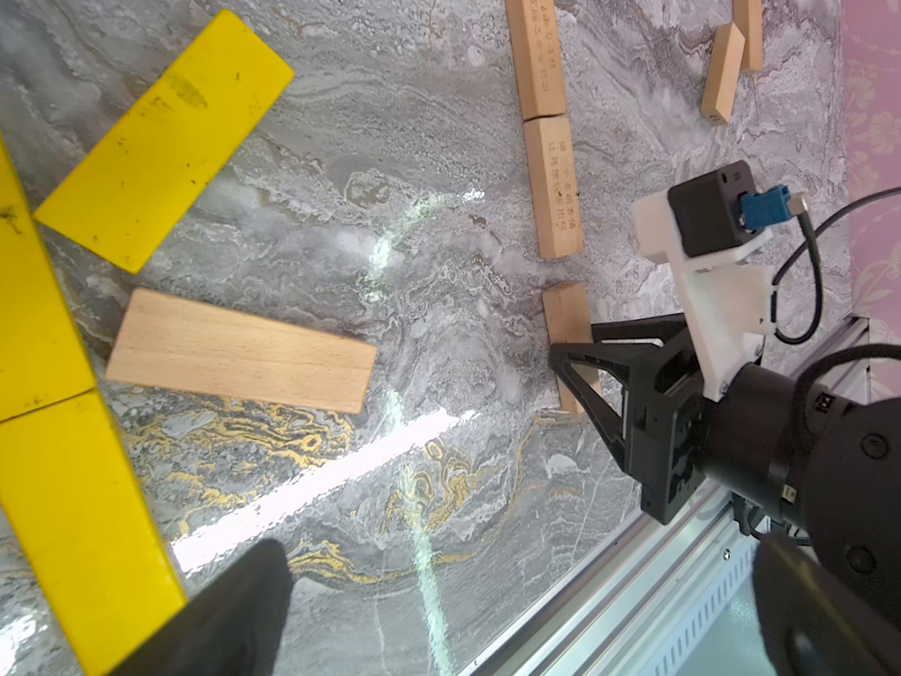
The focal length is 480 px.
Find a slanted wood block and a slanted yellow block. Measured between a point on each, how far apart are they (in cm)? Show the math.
Slanted wood block: at (243, 349), depth ≈ 18.0 cm
Slanted yellow block: at (161, 139), depth ≈ 16.2 cm
Difference in the image plane ≈ 7.1 cm
Depth difference = 18.0 - 16.2 = 1.8 cm
Total distance = √(difference in the image plane² + depth difference²) = √(7.1² + 1.8²) = 7.3 cm
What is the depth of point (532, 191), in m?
0.28
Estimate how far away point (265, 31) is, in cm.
19.3
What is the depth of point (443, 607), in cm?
26.0
